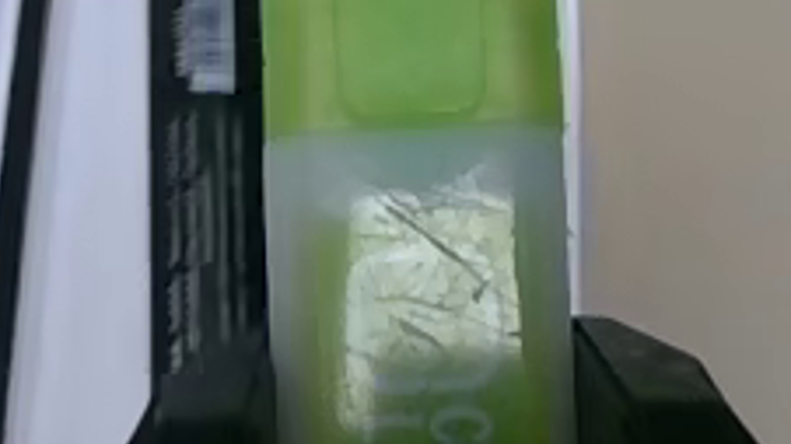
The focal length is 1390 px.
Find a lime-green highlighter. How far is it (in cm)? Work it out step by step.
Position in the image: (414, 127)
Edges: (274, 340), (568, 332)
Apparent span = √((568 - 274)² + (340 - 332)²) = 294 px
Physical span ≈ 2.4 cm
Depth = focal length × physical span / apparent span = 1390 × 2.4 / 294 = 11.3 cm
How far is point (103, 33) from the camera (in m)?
0.22
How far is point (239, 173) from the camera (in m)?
0.20
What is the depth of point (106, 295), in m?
0.21
